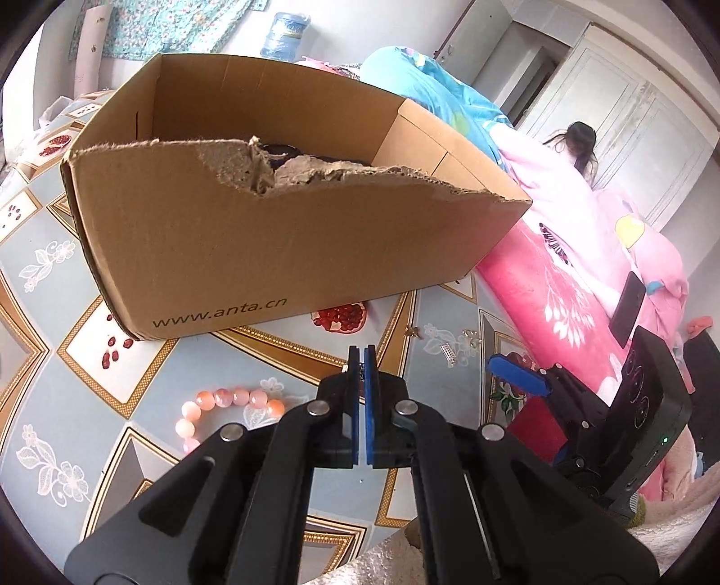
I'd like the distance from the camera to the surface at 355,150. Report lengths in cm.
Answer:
33.7cm
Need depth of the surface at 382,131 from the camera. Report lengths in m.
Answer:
0.326m
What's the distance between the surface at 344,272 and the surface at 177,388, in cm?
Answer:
11.3cm
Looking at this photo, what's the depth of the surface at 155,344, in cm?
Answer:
11.9cm
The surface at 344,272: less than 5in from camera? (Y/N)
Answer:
N
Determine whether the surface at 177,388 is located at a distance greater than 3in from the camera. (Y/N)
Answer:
Y
